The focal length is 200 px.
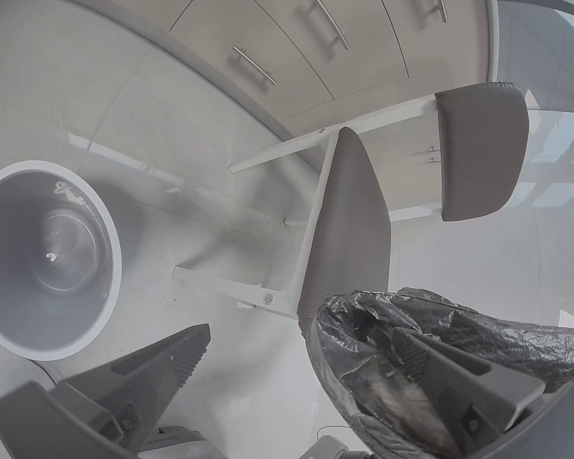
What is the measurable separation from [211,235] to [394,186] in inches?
36.94

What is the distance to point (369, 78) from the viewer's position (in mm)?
415

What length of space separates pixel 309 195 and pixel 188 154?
25.38 inches

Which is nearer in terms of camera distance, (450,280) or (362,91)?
(362,91)

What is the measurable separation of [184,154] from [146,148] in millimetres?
111

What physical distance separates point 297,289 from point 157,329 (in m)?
0.455

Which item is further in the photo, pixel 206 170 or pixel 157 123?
pixel 206 170

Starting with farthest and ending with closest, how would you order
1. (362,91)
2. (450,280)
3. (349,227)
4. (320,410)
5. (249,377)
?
(320,410) > (450,280) > (249,377) > (362,91) > (349,227)

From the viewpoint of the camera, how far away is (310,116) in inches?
24.00

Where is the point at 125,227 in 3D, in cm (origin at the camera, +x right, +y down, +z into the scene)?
(-38.6, -0.6, 38.9)

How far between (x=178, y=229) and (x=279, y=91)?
0.498 meters

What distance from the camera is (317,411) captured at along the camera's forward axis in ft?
3.405

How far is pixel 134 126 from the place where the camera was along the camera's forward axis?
1.275 feet

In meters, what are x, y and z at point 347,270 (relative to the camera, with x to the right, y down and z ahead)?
(0.079, 0.054, 0.248)

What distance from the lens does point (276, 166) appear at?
81.9 cm

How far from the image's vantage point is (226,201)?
62.4 cm

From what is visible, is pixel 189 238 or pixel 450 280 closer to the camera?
pixel 189 238

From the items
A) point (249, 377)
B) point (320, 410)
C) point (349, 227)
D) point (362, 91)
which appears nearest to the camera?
point (349, 227)

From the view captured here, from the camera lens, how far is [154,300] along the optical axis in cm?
43.3

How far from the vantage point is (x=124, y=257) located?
38.5 cm

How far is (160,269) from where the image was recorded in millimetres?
454

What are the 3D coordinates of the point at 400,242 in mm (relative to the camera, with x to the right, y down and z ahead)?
(648, 72, 1013)

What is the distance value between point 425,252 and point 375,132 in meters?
0.710
